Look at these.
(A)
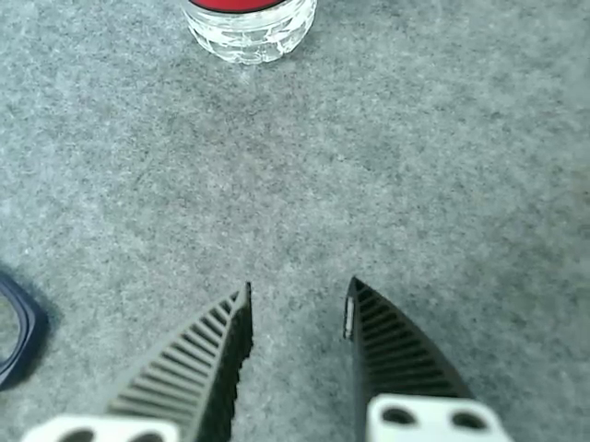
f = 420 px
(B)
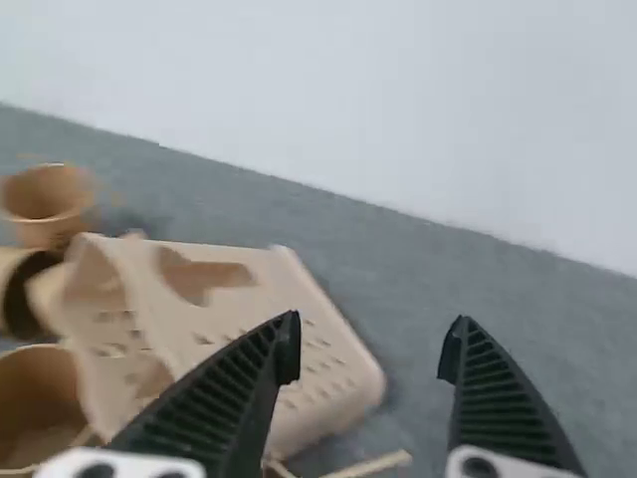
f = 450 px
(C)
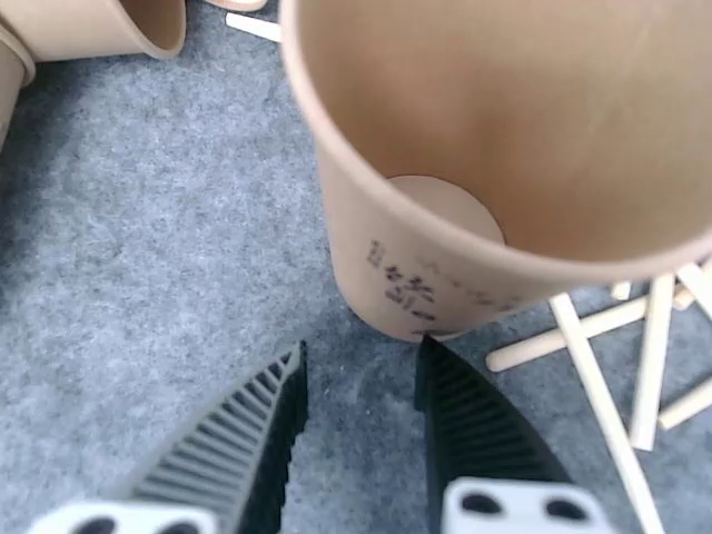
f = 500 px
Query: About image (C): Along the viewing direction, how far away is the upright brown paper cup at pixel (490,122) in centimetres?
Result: 11.4
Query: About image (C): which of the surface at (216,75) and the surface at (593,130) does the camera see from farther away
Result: surface at (216,75)
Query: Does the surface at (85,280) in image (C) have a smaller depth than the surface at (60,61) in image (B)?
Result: yep
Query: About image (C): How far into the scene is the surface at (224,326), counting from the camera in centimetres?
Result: 13.9
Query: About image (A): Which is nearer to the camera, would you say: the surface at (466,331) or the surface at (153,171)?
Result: surface at (466,331)
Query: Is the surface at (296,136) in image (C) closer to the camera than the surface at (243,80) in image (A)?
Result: yep
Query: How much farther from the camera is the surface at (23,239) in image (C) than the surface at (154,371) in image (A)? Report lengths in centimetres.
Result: 5.7
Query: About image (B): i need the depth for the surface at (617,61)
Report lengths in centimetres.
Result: 40.4
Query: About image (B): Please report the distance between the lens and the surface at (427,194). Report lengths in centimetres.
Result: 55.6
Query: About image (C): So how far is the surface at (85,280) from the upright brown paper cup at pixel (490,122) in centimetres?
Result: 11.6
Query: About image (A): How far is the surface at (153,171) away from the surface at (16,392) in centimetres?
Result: 9.7
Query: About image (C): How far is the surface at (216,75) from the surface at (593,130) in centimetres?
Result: 11.2
